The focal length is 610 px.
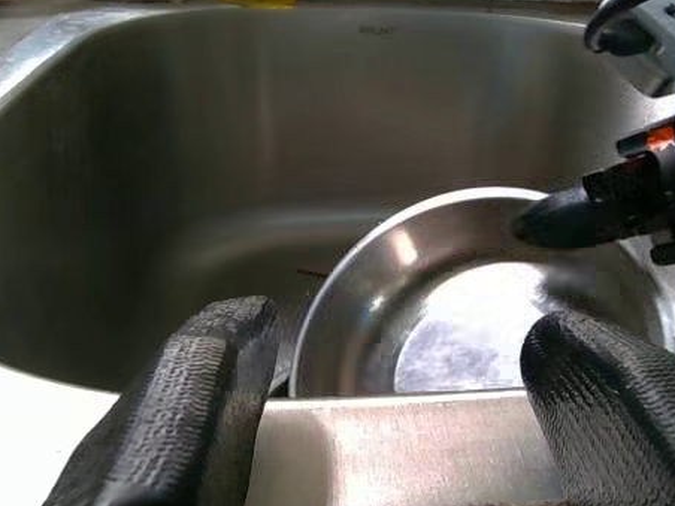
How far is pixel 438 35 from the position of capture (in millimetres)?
520

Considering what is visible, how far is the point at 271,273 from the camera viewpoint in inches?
20.62

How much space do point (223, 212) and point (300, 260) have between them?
79 mm

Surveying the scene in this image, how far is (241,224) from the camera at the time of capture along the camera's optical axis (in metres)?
0.535

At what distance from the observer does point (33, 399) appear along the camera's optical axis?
0.340 feet

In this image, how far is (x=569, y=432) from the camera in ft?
0.289

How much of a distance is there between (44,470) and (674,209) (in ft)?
0.780

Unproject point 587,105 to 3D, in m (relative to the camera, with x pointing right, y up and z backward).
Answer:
(0.210, 0.124, -0.504)

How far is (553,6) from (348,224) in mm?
278

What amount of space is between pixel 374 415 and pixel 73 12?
41.4cm

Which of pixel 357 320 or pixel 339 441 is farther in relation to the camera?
pixel 357 320

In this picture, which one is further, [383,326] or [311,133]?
[311,133]

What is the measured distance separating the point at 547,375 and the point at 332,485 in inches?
1.51

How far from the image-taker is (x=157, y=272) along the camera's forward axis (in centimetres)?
46.0

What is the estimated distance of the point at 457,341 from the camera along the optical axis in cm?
28.1

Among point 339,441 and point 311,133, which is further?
point 311,133

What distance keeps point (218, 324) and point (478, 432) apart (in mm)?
47

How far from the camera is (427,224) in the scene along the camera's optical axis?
1.031 ft

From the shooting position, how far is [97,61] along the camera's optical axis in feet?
1.241

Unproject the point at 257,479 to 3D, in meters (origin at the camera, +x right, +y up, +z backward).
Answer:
(-0.012, -0.034, -0.091)

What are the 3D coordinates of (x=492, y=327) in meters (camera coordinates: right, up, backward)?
(0.073, -0.035, -0.283)

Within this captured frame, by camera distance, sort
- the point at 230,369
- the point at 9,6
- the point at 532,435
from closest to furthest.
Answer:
1. the point at 230,369
2. the point at 532,435
3. the point at 9,6

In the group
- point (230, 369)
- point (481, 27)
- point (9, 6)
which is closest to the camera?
point (230, 369)
